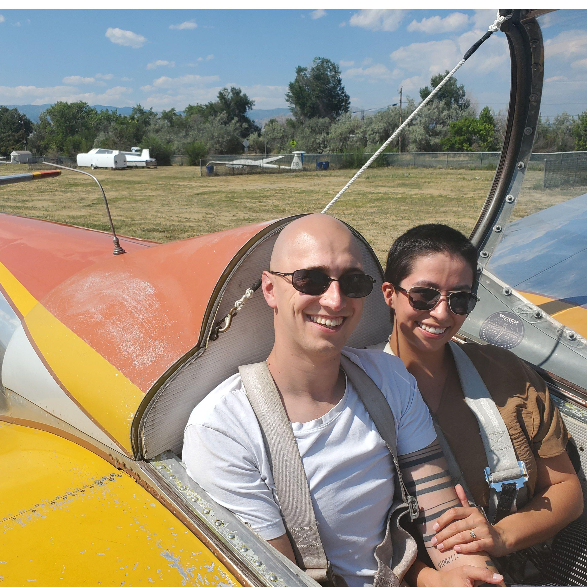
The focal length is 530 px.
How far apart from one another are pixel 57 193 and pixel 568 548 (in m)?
21.8

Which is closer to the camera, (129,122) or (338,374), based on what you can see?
(338,374)

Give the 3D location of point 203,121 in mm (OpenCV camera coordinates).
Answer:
(-7996, -15180, 47489)

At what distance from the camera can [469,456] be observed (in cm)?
162

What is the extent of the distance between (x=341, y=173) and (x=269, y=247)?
92.1 feet

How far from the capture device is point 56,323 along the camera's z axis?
2.11 meters

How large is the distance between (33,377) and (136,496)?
89 cm

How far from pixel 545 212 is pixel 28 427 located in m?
2.37

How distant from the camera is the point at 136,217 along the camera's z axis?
47.5 feet

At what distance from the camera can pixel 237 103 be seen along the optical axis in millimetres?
48636

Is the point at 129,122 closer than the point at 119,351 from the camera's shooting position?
No

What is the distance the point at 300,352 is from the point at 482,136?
4.95 feet

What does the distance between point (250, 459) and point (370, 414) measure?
0.36 meters

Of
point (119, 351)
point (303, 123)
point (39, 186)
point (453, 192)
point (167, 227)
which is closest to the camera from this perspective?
point (119, 351)

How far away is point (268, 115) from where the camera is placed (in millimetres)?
78076

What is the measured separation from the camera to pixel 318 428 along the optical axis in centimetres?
134

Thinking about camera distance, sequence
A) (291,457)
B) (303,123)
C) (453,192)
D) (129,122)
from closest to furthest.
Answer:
(291,457), (453,192), (303,123), (129,122)

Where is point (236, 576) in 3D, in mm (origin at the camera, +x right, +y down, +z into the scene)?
(-134, 663, 1204)

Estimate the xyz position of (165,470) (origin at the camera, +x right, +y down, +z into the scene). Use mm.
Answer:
(-369, 513, 1497)

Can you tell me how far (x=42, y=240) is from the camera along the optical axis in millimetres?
3652

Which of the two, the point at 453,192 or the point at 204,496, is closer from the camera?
the point at 204,496

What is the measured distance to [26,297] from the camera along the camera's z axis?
8.99 feet

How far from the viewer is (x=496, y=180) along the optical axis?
7.50ft
